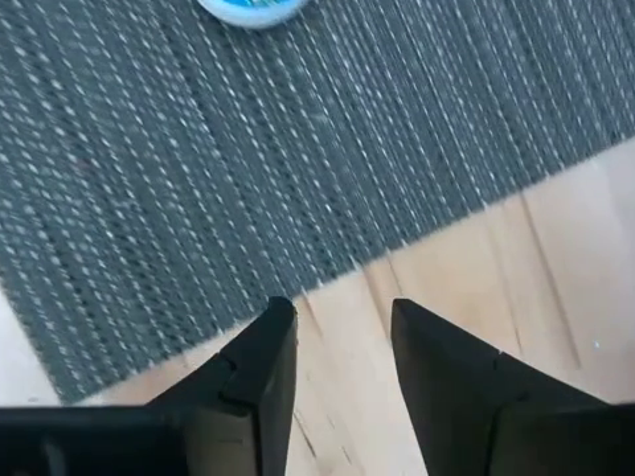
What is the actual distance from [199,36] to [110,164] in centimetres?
5.7

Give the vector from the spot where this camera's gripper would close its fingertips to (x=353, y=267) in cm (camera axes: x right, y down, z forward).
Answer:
(0.5, -0.8, 5.5)

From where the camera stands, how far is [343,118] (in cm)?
16.2

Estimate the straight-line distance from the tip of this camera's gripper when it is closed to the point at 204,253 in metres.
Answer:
0.071

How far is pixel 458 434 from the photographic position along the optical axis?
0.235ft

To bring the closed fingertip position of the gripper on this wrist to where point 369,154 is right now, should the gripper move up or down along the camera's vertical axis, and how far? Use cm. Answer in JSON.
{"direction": "up", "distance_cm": 5.1}

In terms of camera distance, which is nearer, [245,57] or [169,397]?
[169,397]

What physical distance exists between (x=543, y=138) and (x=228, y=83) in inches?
4.85

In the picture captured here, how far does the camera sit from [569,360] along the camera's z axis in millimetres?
173

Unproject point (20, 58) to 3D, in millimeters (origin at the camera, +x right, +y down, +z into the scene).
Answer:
(-106, -64, 151)

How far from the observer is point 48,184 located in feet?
0.500

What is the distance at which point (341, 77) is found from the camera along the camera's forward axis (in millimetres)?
162

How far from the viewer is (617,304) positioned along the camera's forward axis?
6.89 inches

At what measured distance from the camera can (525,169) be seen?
0.558 ft

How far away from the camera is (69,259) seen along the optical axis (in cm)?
15.4

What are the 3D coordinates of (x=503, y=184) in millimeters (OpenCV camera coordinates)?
(72, -21, 169)

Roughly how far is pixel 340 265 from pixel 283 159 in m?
0.045

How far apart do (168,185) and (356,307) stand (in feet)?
0.273

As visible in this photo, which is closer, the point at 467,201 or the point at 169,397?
the point at 169,397

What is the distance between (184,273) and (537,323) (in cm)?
13.9

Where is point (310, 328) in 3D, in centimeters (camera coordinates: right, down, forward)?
(-0.3, 3.4, 16.3)

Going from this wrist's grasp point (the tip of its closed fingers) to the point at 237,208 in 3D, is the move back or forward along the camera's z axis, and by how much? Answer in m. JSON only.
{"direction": "forward", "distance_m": 0.050}

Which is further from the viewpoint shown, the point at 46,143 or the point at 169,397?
the point at 46,143

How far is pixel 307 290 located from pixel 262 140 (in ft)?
0.191

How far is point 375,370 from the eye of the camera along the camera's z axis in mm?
165
